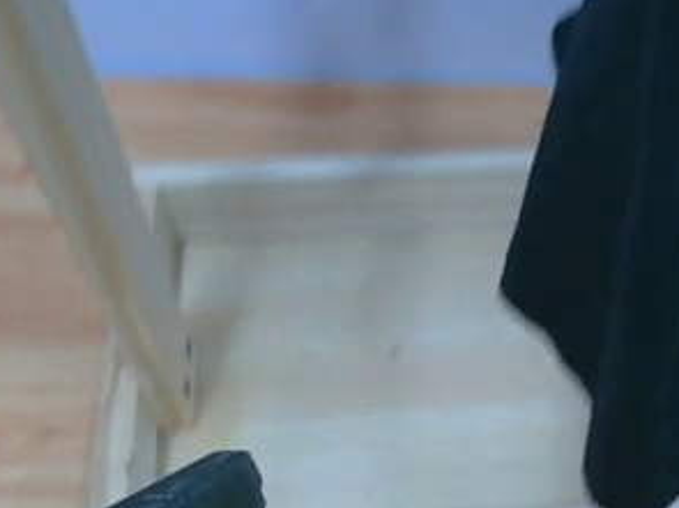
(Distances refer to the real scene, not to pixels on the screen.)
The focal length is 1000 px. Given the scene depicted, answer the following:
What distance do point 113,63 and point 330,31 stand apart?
14.4 cm

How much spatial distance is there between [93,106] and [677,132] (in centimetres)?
25.0

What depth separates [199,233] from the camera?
58.4cm

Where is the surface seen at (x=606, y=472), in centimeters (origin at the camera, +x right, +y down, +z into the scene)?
(5.5, 4.5, 19.8)

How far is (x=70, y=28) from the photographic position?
33.8 centimetres

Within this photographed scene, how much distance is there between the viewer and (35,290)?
585 millimetres

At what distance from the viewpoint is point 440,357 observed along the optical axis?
0.530m

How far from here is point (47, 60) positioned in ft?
1.064

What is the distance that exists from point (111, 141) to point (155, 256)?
0.237 ft

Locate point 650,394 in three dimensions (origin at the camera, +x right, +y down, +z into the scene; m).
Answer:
(0.059, 0.026, 0.180)

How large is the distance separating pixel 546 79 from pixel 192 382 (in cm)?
32.1

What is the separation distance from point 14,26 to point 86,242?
9.7 centimetres

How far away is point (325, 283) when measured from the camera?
56.6cm

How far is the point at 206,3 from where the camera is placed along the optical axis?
25.60 inches

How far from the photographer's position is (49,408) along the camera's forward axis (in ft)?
1.752

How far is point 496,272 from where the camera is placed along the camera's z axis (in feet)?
1.852

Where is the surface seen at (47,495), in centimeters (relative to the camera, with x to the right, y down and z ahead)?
(-13.8, 11.7, 50.1)

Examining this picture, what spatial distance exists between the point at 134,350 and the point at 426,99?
301mm
